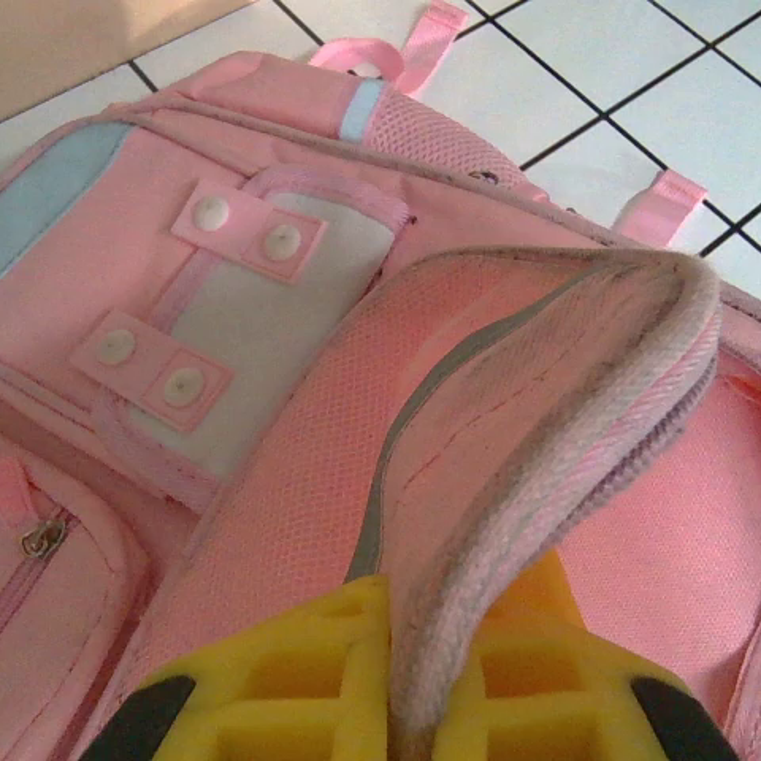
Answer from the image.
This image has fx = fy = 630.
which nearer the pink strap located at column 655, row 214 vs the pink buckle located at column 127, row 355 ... the pink buckle
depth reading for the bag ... 0.241 m
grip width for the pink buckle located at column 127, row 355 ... 0.029 m
